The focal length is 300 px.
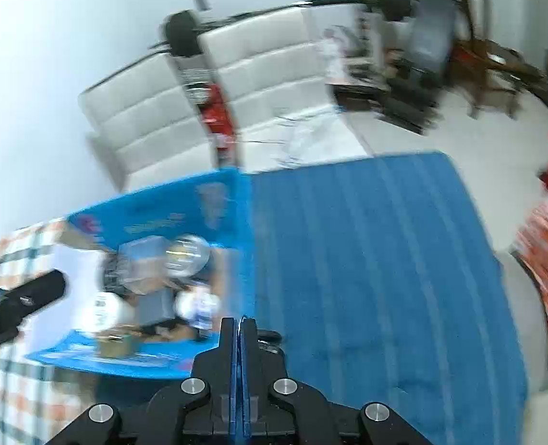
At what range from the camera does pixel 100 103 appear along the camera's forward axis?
0.949 m

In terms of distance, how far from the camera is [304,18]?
907mm

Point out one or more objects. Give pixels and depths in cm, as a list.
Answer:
- box (162, 217): 47.2 cm

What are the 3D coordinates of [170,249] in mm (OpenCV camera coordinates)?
(-163, 42, 447)

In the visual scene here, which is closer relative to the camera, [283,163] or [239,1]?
[283,163]

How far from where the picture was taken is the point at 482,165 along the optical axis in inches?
54.55

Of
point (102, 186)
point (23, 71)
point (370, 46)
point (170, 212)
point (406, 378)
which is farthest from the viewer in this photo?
point (370, 46)

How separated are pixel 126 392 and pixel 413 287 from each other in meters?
0.472

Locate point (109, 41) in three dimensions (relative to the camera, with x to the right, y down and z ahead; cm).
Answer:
(-84.8, -103.1, 121.5)

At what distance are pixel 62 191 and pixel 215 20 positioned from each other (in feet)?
4.615

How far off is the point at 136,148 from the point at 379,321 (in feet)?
3.767

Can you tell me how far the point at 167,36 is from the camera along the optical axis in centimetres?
137.7

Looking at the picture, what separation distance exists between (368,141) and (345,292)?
1421 mm

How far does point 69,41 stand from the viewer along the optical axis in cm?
93.1

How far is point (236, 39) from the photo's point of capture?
927 millimetres

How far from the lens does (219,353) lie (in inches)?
3.65

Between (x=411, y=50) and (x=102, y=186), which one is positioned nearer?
(x=102, y=186)

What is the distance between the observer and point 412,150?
5.034ft
